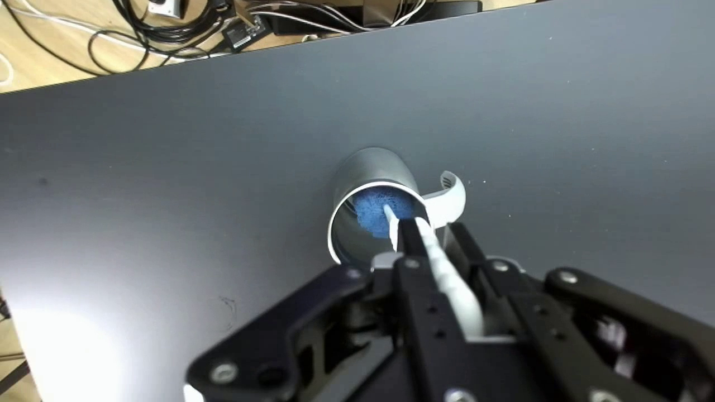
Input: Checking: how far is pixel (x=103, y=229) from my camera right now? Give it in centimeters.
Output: Roughly 57.1 centimeters.
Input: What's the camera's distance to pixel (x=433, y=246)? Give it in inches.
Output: Roughly 6.1 inches.
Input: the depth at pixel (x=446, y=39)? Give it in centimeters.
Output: Roughly 50.5 centimeters.
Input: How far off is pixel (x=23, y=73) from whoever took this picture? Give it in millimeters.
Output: Roughly 1276 millimeters.
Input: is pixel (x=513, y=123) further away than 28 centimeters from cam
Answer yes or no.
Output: Yes.
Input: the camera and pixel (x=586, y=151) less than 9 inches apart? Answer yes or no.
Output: No.
